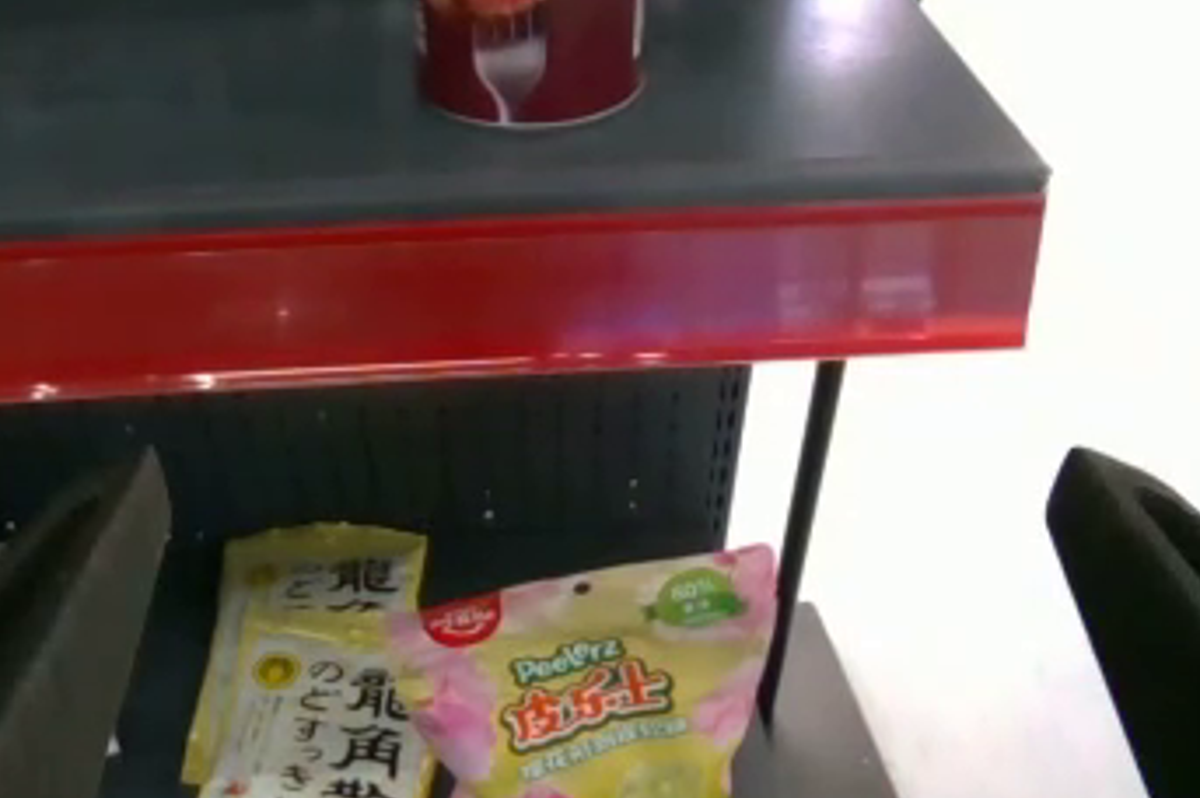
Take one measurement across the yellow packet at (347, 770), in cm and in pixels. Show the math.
Actual size: about 12.1 cm
Edges: (218, 752), (429, 783)
Size in pixels = sqrt((429 - 218)^2 + (783 - 752)^2) = 213 px
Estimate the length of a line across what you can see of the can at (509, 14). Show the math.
Actual size: about 6.1 cm
Edges: (418, 14), (641, 14)
Size in pixels = 641 - 418 = 223 px
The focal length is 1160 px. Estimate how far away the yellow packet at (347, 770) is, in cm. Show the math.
Distance from the camera = focal length * actual size / size in pixels = 1160 * 12.1 / 213 = 65.9 cm
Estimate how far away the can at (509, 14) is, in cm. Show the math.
Distance from the camera = focal length * actual size / size in pixels = 1160 * 6.1 / 223 = 31.7 cm
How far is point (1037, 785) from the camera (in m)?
1.311
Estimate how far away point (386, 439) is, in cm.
76.4
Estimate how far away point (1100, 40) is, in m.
2.536
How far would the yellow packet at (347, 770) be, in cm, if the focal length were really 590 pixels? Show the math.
Distance from the camera = focal length * actual size / size in pixels = 590 * 12.1 / 213 = 33.5 cm
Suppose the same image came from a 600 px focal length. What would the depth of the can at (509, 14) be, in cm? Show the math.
Distance from the camera = focal length * actual size / size in pixels = 600 * 6.1 / 223 = 16.4 cm
